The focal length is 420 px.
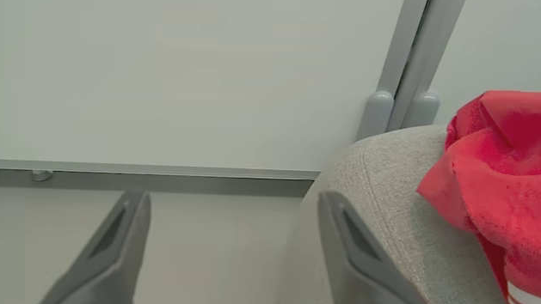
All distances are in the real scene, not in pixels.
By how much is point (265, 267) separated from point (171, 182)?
0.807 feet

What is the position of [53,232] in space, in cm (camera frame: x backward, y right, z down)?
(-63.8, -34.8, 13.0)

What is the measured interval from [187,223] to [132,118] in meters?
0.198

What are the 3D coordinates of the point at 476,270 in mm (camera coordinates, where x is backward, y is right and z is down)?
(-248, 114, 67)

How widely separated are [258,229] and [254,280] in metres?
0.101

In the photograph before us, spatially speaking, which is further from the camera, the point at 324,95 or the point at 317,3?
the point at 324,95

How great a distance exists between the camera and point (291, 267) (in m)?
0.393

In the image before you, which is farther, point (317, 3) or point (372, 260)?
point (317, 3)

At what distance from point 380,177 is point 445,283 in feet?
0.330

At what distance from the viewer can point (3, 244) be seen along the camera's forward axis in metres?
0.605

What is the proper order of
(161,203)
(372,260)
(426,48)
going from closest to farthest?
1. (372,260)
2. (426,48)
3. (161,203)

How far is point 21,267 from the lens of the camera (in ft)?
1.897

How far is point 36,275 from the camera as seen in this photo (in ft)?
1.879

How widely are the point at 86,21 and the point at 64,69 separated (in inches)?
3.24

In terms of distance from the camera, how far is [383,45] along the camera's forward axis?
59.6 centimetres

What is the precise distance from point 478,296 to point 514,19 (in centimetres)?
48.0

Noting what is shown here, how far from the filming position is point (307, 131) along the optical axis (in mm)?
668

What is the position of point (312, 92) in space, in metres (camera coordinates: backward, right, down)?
(-0.626, 0.060, -0.086)

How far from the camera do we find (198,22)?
21.52 inches

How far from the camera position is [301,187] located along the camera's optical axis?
797 mm

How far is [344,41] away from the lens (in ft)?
1.924

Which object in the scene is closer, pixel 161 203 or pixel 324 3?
pixel 324 3

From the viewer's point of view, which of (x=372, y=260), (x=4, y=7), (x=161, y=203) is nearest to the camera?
(x=372, y=260)
